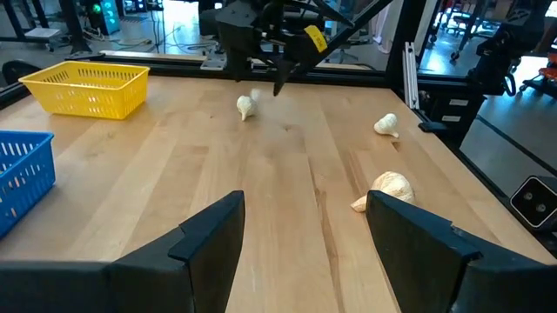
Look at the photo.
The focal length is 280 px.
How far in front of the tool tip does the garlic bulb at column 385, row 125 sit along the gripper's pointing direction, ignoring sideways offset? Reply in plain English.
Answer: The forward offset of the garlic bulb at column 385, row 125 from the gripper's fingertips along the approach axis is 14.1 inches.
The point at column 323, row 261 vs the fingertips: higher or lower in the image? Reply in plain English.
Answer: The point at column 323, row 261 is lower in the image.
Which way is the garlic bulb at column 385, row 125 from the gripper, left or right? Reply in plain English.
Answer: With respect to the fingers, the garlic bulb at column 385, row 125 is located on the right.
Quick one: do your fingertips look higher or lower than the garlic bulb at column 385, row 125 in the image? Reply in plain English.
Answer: In the image, the fingertips appear lower than the garlic bulb at column 385, row 125.
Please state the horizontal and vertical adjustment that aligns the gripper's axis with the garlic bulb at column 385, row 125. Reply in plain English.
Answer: The sideways and vertical offset from the gripper's axis to the garlic bulb at column 385, row 125 is 6.4 inches to the right and 2.0 inches down.
